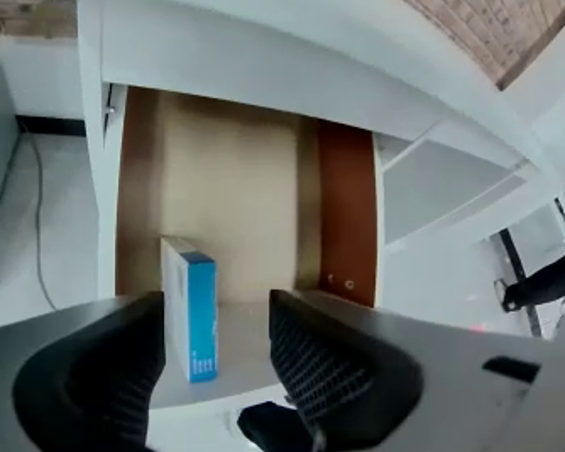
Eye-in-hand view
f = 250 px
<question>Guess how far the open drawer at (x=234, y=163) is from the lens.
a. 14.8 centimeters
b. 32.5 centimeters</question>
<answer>b</answer>
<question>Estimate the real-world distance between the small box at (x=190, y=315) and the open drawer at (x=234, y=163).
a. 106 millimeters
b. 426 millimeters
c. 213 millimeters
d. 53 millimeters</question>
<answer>c</answer>
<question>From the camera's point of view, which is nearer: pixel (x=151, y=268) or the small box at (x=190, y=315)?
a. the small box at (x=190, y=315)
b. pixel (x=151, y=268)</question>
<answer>a</answer>
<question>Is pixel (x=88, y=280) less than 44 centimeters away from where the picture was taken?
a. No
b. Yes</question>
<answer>a</answer>
